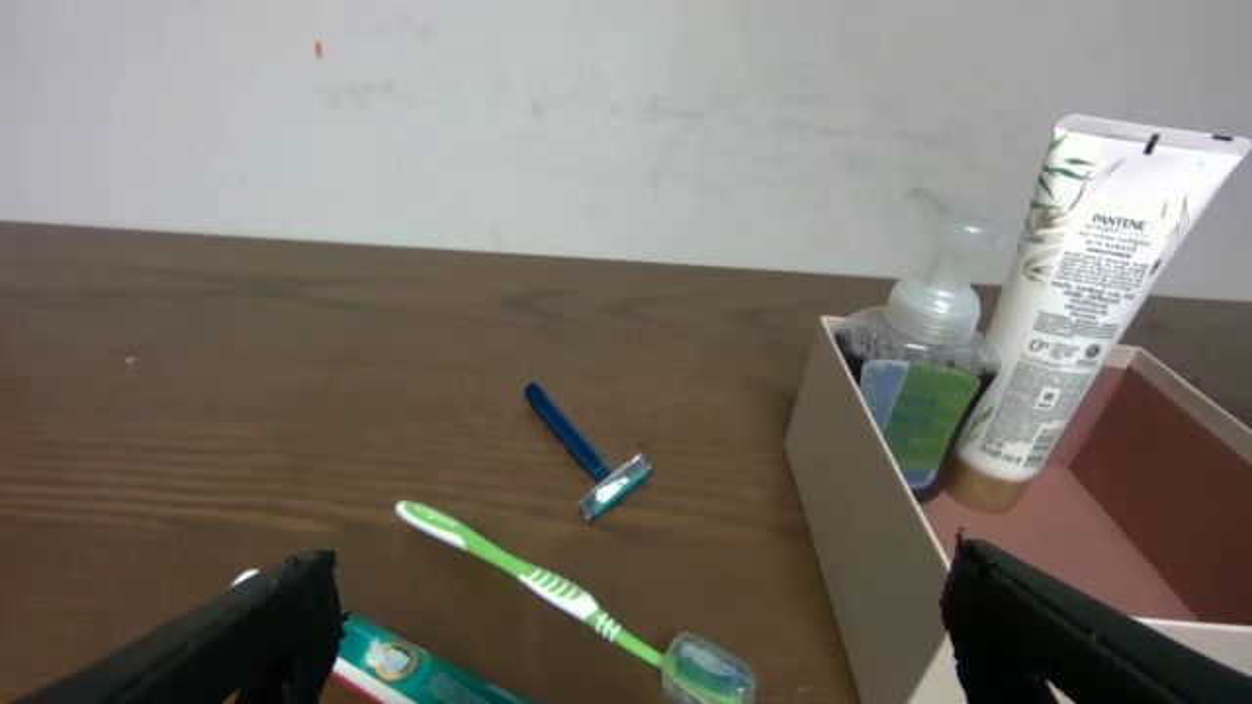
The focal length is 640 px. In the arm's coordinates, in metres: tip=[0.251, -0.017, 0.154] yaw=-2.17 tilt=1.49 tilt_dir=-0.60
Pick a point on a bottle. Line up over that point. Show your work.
Bottle: pixel (924, 362)
Spot straight below the gripper: below the picture
Error right in the picture: about 0.150 m
Error up in the picture: about 0.198 m
Picture right, in the arm's axes = (cos(yaw), sin(yaw)) = (cos(-2.17), sin(-2.17)) = (-0.564, -0.826)
Picture up, in the arm's axes = (-sin(yaw), cos(yaw)) = (0.826, -0.564)
Move = error right * picture right + error up * picture up = 0.150 * (-0.564, -0.826) + 0.198 * (0.826, -0.564) = (0.079, -0.236) m
New position = tip + move = (0.251, -0.017) + (0.079, -0.236) = (0.330, -0.253) m
Distance to move = sqrt(0.079^2 + (-0.236)^2) = 0.249 m
Lined up to begin with (within 0.02 m)? 0.249 >= 0.02, so no
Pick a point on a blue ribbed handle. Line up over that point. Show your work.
Blue ribbed handle: pixel (572, 439)
Spot straight below the gripper: below the picture
Error right in the picture: about -0.016 m
Error up in the picture: about 0.228 m
Picture right, in the arm's axes = (cos(yaw), sin(yaw)) = (cos(-2.17), sin(-2.17)) = (-0.564, -0.826)
Picture up, in the arm's axes = (-sin(yaw), cos(yaw)) = (0.826, -0.564)
Move = error right * picture right + error up * picture up = -0.016 * (-0.564, -0.826) + 0.228 * (0.826, -0.564) = (0.197, -0.115) m
New position = tip + move = (0.251, -0.017) + (0.197, -0.115) = (0.448, -0.132) m
Distance to move = sqrt(0.197^2 + (-0.115)^2) = 0.228 m
Lined up to begin with (within 0.02 m)? 0.228 >= 0.02, so no
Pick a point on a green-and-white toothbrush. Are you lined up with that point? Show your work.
Green-and-white toothbrush: pixel (707, 675)
Spot straight below the gripper: below the picture
Error right in the picture: about 0.047 m
Error up in the picture: about 0.080 m
Picture right, in the arm's axes = (cos(yaw), sin(yaw)) = (cos(-2.17), sin(-2.17)) = (-0.564, -0.826)
Picture up, in the arm's axes = (-sin(yaw), cos(yaw)) = (0.826, -0.564)
Move = error right * picture right + error up * picture up = 0.047 * (-0.564, -0.826) + 0.080 * (0.826, -0.564) = (0.040, -0.084) m
New position = tip + move = (0.251, -0.017) + (0.040, -0.084) = (0.291, -0.101) m
Distance to move = sqrt(0.040^2 + (-0.084)^2) = 0.093 m
Lined up (within 0.02 m)? 0.093 >= 0.02, so no
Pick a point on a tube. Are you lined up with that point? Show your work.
Tube: pixel (1131, 176)
Spot straight below the gripper: below the picture
Error right in the picture: about 0.218 m
Error up in the picture: about 0.215 m
Picture right, in the arm's axes = (cos(yaw), sin(yaw)) = (cos(-2.17), sin(-2.17)) = (-0.564, -0.826)
Picture up, in the arm's axes = (-sin(yaw), cos(yaw)) = (0.826, -0.564)
Move = error right * picture right + error up * picture up = 0.218 * (-0.564, -0.826) + 0.215 * (0.826, -0.564) = (0.055, -0.301) m
New position = tip + move = (0.251, -0.017) + (0.055, -0.301) = (0.306, -0.318) m
Distance to move = sqrt(0.055^2 + (-0.301)^2) = 0.306 m
Lined up (within 0.02 m)? 0.306 >= 0.02, so no
